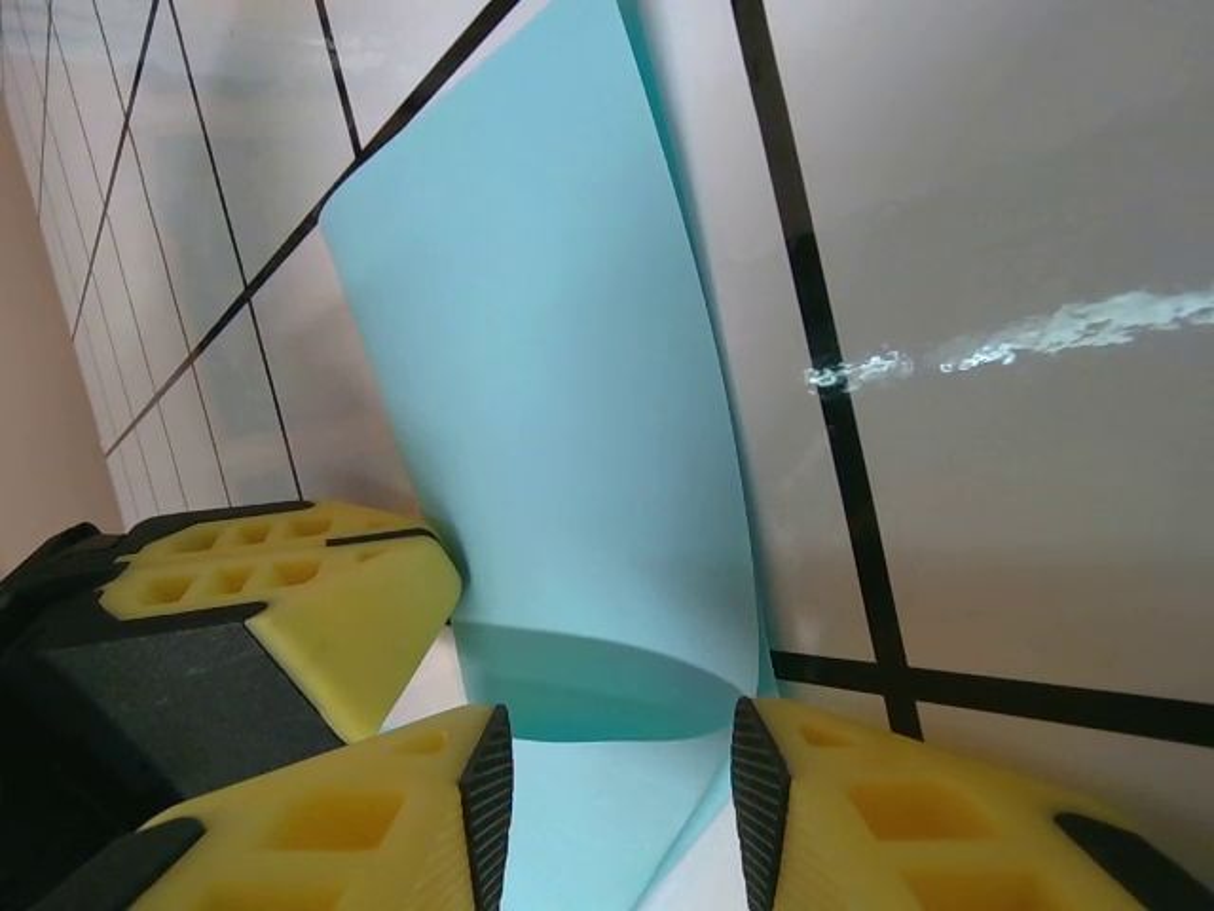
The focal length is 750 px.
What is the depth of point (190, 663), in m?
0.129
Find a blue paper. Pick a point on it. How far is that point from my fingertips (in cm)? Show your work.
Where the fingertips would meet: pixel (622, 740), depth ≈ 9.3 cm
Blue paper: pixel (513, 247), depth ≈ 12.3 cm
Forward = object depth − fingertip depth = 12.3 − 9.3 = 3.0 cm
Right of the fingertips ≈ -1.7 cm
Down from the fingertips ≈ -7.0 cm
Distance = √(forward² + right² + down²) = √(3.0² + (-1.7)² + (-7.0)²) = 7.8 cm
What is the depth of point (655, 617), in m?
0.116
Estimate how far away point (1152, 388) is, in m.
0.061
